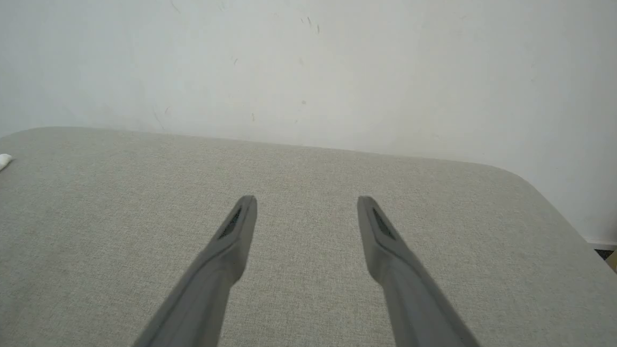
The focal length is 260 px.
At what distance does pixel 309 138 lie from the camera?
0.651 m

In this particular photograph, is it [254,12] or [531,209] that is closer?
[531,209]

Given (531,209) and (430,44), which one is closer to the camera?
(531,209)

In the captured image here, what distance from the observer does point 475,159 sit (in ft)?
2.057

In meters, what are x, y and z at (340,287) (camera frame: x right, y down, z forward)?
(0.031, 0.110, 0.253)

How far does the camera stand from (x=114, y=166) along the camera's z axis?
40.4 centimetres

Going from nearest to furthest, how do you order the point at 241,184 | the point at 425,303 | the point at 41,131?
the point at 425,303
the point at 241,184
the point at 41,131

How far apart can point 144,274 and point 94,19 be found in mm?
614

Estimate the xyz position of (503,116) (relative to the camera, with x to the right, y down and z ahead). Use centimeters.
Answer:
(42.5, -12.4, 56.2)

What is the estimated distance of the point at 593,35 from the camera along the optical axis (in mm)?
456

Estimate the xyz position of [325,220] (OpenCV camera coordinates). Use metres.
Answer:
(0.020, 0.058, 0.324)

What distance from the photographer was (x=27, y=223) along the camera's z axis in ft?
0.972

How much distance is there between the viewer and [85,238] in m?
0.283

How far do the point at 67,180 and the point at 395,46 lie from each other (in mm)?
595

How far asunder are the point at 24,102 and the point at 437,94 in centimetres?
109.5

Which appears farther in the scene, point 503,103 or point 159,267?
point 503,103

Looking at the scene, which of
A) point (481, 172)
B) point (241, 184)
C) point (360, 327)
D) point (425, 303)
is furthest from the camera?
point (481, 172)

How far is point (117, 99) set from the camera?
664 millimetres

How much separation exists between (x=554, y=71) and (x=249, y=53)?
619mm

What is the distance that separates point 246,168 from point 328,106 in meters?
0.276

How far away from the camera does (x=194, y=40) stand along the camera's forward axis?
1.814 feet

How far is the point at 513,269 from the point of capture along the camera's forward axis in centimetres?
28.1

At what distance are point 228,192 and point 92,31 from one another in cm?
55.6
